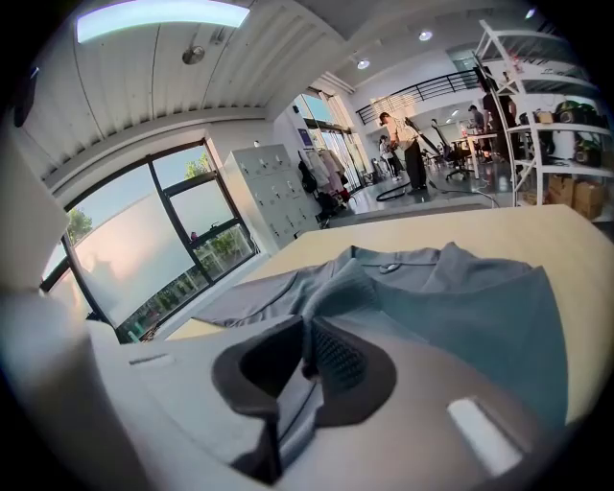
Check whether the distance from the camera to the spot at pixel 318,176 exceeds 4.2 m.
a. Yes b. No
b. No
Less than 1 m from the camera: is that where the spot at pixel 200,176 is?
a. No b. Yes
a. No
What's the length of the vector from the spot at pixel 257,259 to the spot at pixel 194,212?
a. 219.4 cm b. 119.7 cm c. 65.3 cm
b. 119.7 cm
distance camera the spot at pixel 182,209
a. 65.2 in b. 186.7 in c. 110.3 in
a. 65.2 in
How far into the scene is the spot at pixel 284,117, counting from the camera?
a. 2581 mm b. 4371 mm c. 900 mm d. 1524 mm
a. 2581 mm
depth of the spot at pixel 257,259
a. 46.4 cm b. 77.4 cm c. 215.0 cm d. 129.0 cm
c. 215.0 cm
